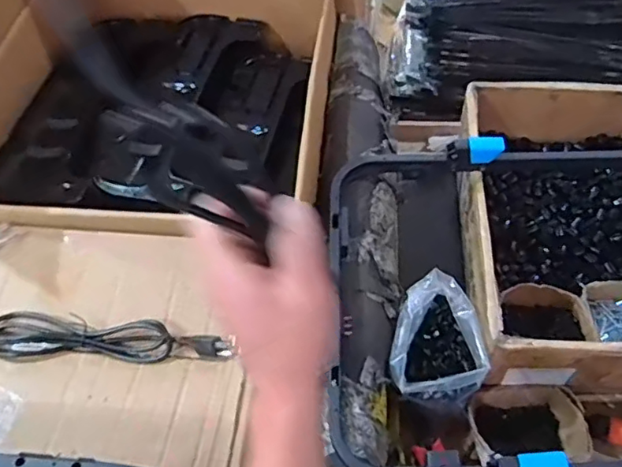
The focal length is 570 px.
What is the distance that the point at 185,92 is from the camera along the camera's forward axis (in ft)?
3.526

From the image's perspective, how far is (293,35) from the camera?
119.3 centimetres

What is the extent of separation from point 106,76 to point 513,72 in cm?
132.5

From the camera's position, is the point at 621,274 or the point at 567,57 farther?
the point at 567,57

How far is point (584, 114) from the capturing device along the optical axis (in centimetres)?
105.1

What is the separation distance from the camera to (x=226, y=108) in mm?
1074

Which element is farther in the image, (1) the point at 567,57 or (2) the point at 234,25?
(1) the point at 567,57

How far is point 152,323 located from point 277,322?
0.415m

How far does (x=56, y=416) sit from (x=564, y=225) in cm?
86.4

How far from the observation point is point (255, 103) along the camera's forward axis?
3.576ft

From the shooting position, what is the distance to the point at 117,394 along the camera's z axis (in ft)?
2.367

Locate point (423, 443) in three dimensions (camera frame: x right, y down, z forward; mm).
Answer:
(180, 332, 864)

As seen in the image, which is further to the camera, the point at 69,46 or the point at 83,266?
the point at 69,46

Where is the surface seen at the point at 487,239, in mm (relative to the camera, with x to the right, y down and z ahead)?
(272, 9, 841)

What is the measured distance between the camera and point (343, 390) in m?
0.716

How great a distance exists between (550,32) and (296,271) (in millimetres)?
1667

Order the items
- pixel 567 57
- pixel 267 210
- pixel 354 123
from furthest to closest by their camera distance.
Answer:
1. pixel 567 57
2. pixel 354 123
3. pixel 267 210

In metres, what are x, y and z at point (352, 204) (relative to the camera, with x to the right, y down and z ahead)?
(0.067, -0.043, 0.866)

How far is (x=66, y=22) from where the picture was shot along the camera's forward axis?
1.152 meters

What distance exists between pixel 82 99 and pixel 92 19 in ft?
0.660

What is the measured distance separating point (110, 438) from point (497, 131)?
86.8 centimetres

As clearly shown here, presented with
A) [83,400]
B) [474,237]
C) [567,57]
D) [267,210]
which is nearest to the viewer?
[267,210]

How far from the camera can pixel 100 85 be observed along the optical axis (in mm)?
1076
